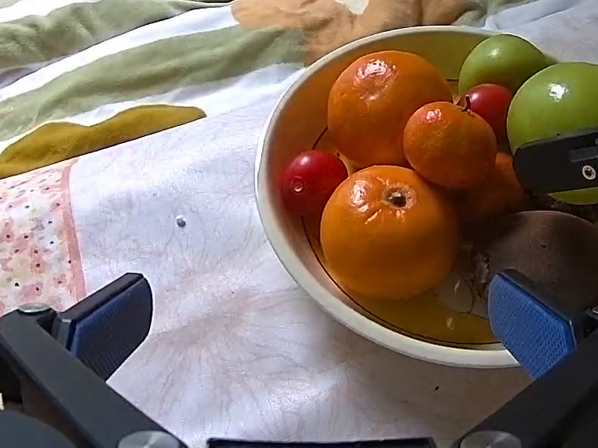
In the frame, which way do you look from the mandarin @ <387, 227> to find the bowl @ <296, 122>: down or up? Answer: Up.
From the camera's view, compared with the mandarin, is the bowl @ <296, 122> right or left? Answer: Left.
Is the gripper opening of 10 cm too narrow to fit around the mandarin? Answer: Nope.
